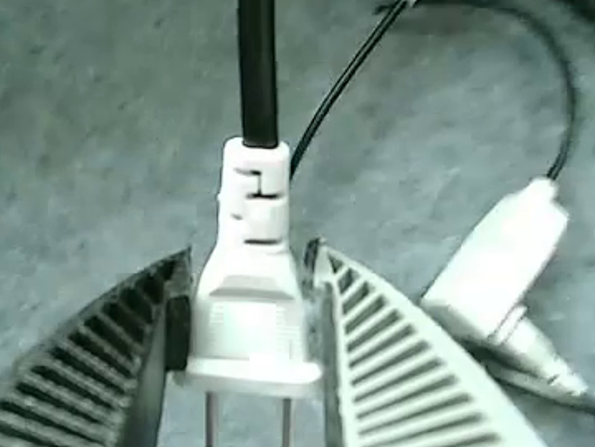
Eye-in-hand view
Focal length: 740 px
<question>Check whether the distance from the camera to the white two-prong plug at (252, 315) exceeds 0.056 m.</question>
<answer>Yes.</answer>
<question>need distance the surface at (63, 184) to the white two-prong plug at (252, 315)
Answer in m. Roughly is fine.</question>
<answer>Approx. 0.18 m.</answer>
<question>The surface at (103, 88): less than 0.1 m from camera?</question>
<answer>No.</answer>
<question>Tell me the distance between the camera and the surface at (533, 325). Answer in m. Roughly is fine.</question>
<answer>Approx. 0.28 m.</answer>
